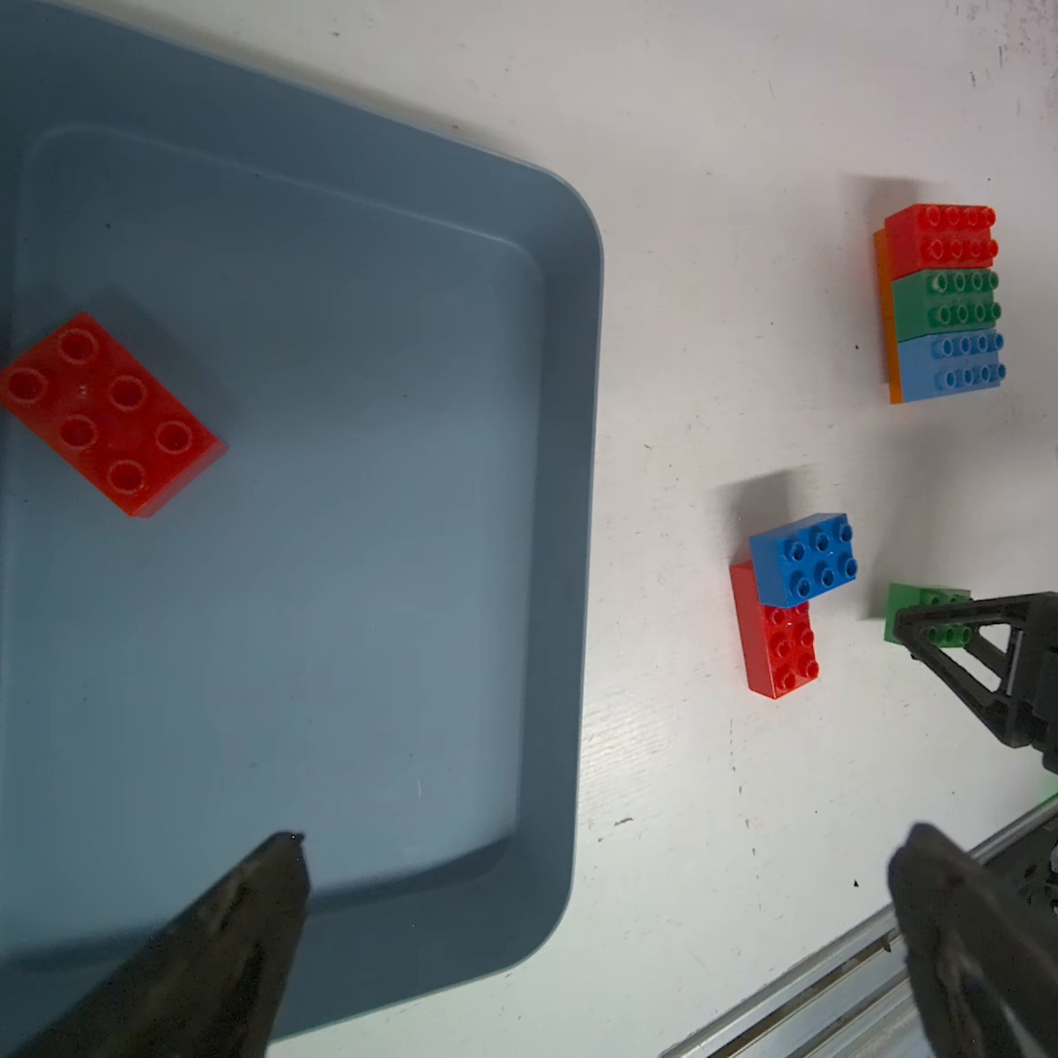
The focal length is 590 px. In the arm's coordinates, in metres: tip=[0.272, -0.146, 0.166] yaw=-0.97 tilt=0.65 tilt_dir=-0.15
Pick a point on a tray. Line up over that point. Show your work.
Tray: at (565, 366)
Going straight down, the gripper lands at: (422, 653)
Error right in the picture ~ 0.053 m
Error up in the picture ~ 0.108 m
Picture right, in the arm's axes = (cos(yaw), sin(yaw)) = (cos(-0.97), sin(-0.97)) = (0.565, -0.825)
Picture up, in the arm's axes = (-sin(yaw), cos(yaw)) = (0.825, 0.565)
Move = error right * picture right + error up * picture up = 0.053 * (0.565, -0.825) + 0.108 * (0.825, 0.565) = (0.119, 0.017) m
New position = tip + move = (0.272, -0.146) + (0.119, 0.017) = (0.391, -0.129) m
Length of the move = sqrt(0.119**2 + 0.017**2) = 0.120 m
Lined up before the move (within 0.02 m)? 0.120 >= 0.02, so no
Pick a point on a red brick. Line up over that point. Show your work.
Red brick: at (103, 410)
Going straight down, the gripper lands at: (422, 653)
Error right in the picture ~ -0.094 m
Error up in the picture ~ 0.080 m
Picture right, in the arm's axes = (cos(yaw), sin(yaw)) = (cos(-0.97), sin(-0.97)) = (0.565, -0.825)
Picture up, in the arm's axes = (-sin(yaw), cos(yaw)) = (0.825, 0.565)
Move = error right * picture right + error up * picture up = -0.094 * (0.565, -0.825) + 0.080 * (0.825, 0.565) = (0.013, 0.123) m
New position = tip + move = (0.272, -0.146) + (0.013, 0.123) = (0.285, -0.023) m
Length of the move = sqrt(0.013**2 + 0.123**2) = 0.124 m
Lined up before the move (within 0.02 m)? 0.124 >= 0.02, so no
